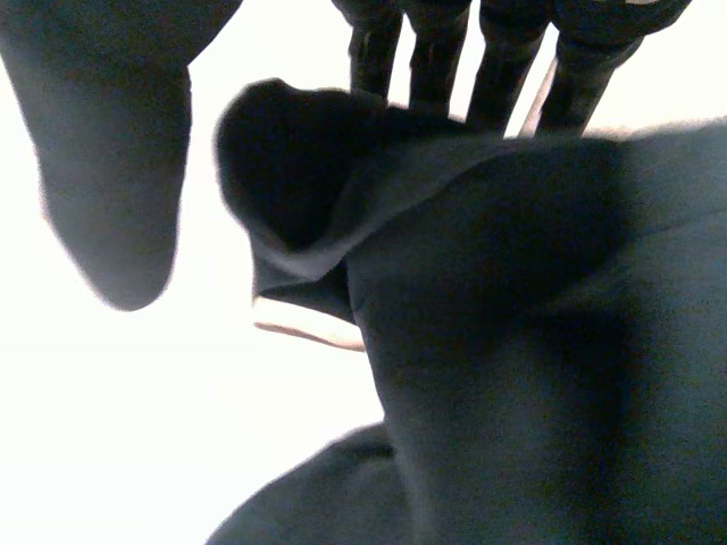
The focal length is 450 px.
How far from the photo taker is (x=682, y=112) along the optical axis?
60.8cm

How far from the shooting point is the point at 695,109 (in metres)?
0.595

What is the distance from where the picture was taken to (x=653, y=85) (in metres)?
0.640

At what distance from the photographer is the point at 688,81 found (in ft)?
1.978

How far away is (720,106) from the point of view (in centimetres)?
57.2

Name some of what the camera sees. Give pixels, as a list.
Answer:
- dark garment [511,319]

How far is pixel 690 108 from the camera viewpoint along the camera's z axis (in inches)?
23.63
